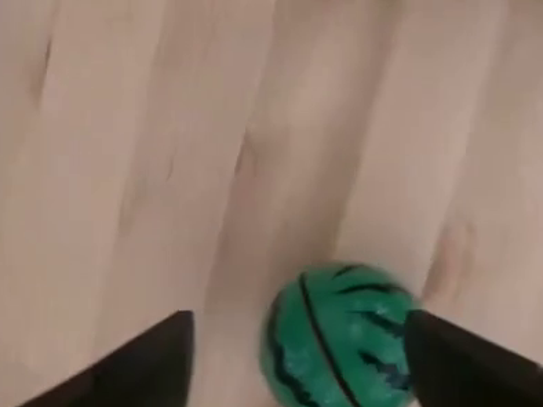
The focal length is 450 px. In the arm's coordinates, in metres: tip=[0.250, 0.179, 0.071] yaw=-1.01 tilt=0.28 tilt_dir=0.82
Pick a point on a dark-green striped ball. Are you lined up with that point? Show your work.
Dark-green striped ball: at (339, 344)
Going straight down, the gripper lands at: (304, 296)
Offset right in the picture ≈ 0.012 m
Offset up in the picture ≈ -0.013 m
Picture right, in the arm's axes = (cos(yaw), sin(yaw)) = (cos(-1.01), sin(-1.01)) = (0.532, -0.847)
Picture up, in the arm's axes = (-sin(yaw), cos(yaw)) = (0.847, 0.532)
Move = offset right × picture right + offset up × picture up = 0.012 × (0.532, -0.847) + (-0.013) × (0.847, 0.532) = (-0.005, -0.017) m
Goal = tip + move = (0.250, 0.179) + (-0.005, -0.017) = (0.245, 0.162) m
Length of the move = √((-0.005)² + (-0.017)²) = 0.018 m
Lined up (within 0.02 m)? 0.018 < 0.02, so yes
